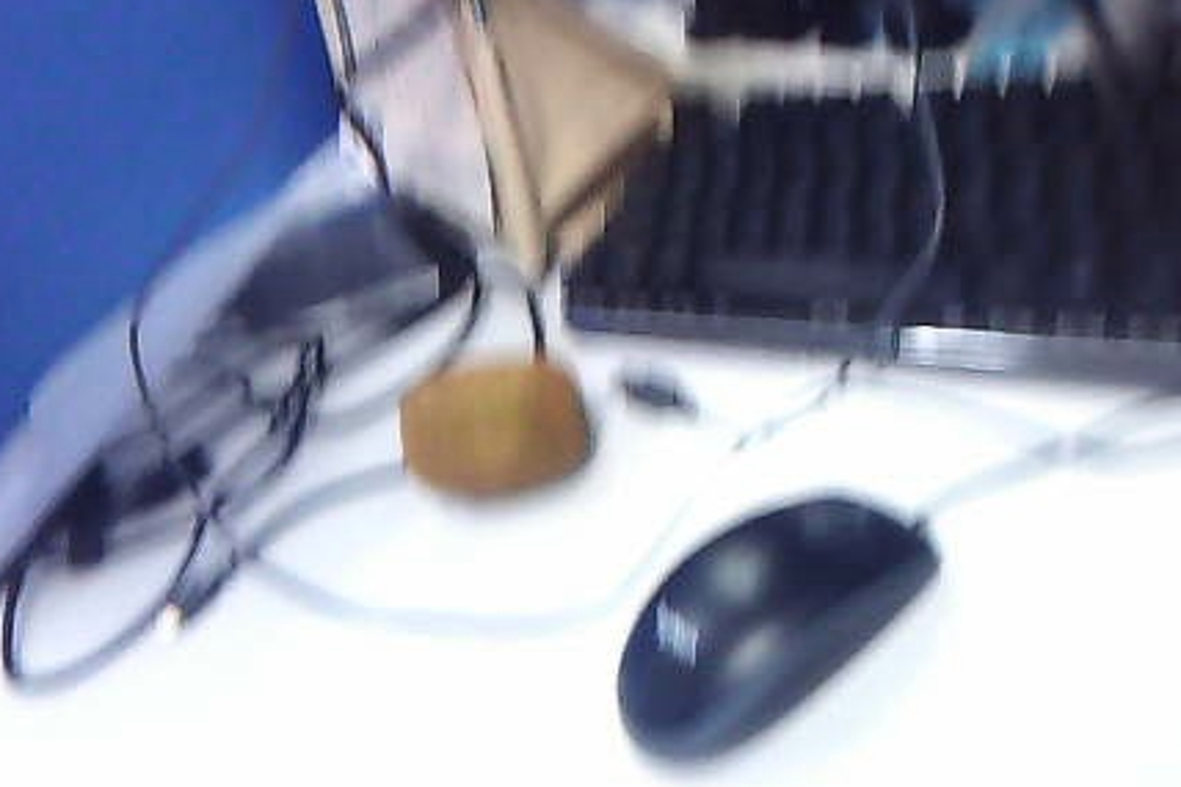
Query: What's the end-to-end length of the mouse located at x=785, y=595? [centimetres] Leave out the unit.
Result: 10.0
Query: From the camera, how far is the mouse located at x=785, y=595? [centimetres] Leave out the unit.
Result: 35.9
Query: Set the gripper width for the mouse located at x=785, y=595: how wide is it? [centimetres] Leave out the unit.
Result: 5.3
